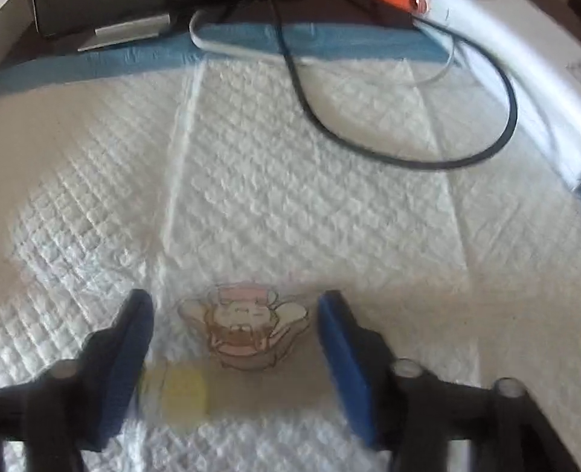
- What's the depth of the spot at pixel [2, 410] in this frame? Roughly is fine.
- It's roughly 6cm from the lens.
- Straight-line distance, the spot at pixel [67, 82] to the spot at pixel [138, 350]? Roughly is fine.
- Estimated: 18cm.
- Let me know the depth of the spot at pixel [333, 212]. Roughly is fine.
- It's roughly 15cm from the lens.
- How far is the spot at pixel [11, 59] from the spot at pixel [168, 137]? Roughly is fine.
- I'd say 19cm.
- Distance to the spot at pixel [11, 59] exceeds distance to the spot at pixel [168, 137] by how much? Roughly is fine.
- Roughly 5cm.
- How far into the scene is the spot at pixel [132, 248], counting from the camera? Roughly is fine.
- Around 14cm.
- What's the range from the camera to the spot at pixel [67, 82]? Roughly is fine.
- The camera is 19cm from the spot at pixel [67, 82].
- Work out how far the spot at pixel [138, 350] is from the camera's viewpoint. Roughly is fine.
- It's 10cm away.
